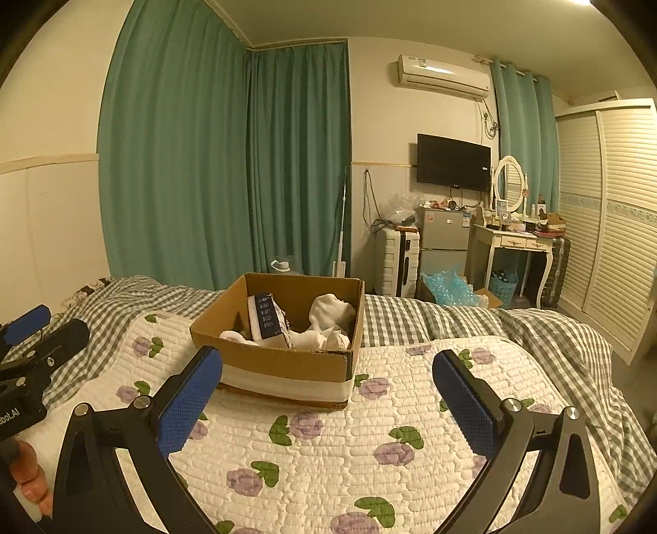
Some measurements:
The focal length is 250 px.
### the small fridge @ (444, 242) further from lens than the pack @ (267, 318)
Yes.

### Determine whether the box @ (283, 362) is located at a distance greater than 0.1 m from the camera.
Yes.

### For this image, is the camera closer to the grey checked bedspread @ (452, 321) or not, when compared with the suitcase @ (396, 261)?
Yes.

